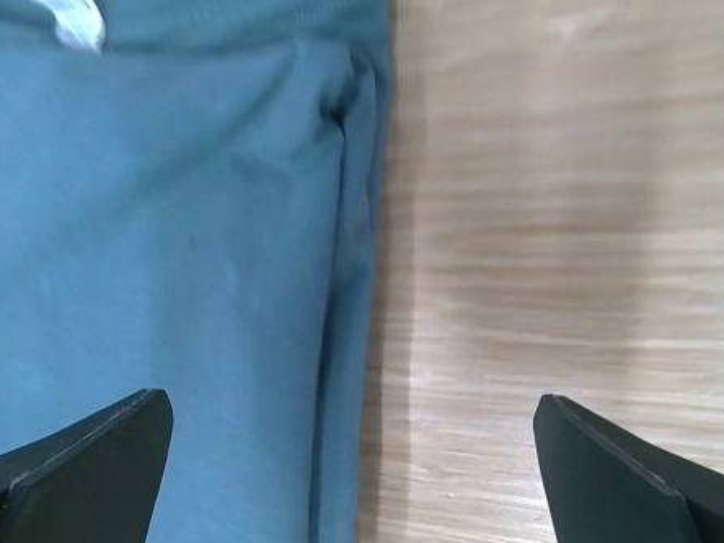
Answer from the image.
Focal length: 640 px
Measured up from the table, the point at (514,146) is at 0.0 centimeters.
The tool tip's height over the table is 6.4 centimeters.
